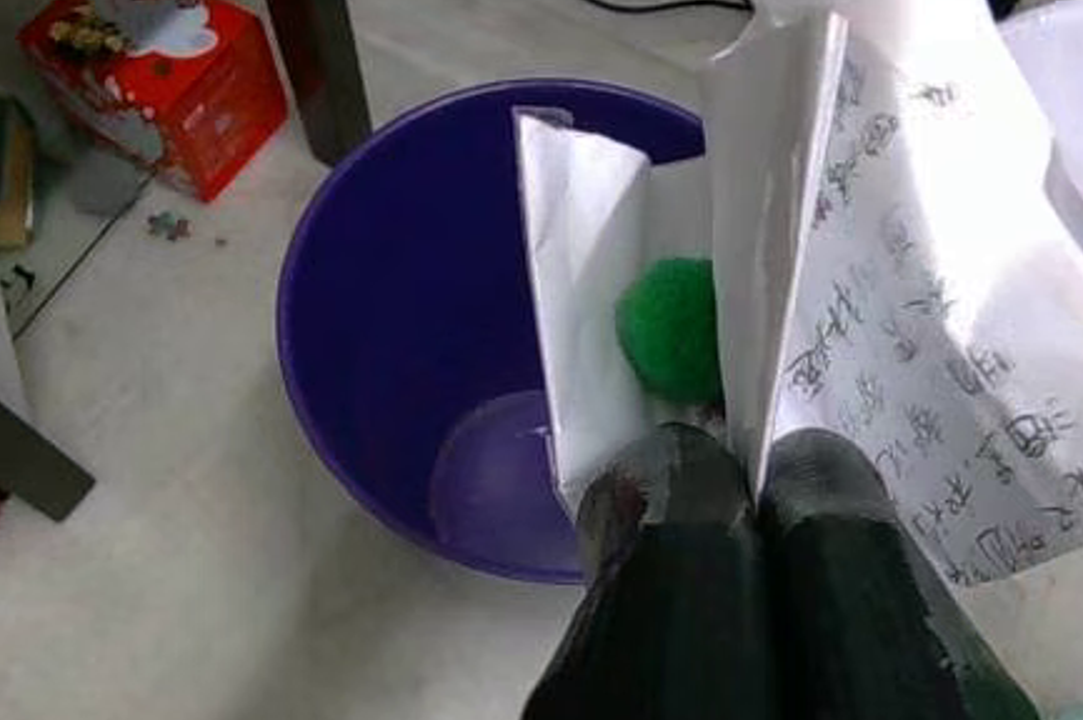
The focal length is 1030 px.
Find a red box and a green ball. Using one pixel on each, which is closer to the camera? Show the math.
Red box: at (163, 66), depth ≈ 76.5 cm
Green ball: at (669, 308), depth ≈ 12.0 cm
Comparison: 12.0 < 76.5
Answer: green ball
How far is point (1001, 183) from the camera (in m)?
0.114
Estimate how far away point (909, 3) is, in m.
0.108
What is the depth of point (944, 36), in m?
0.110
